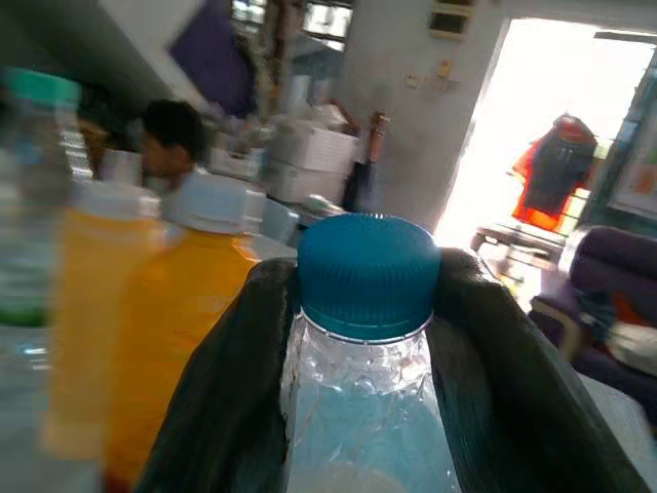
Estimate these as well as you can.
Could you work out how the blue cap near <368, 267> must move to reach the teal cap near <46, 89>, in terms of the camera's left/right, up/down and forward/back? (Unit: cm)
Left 18.0cm, up 9.8cm, forward 17.1cm
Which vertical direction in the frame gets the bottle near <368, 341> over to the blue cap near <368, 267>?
Up
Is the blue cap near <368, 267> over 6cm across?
No
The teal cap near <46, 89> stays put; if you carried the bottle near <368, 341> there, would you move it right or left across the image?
Left
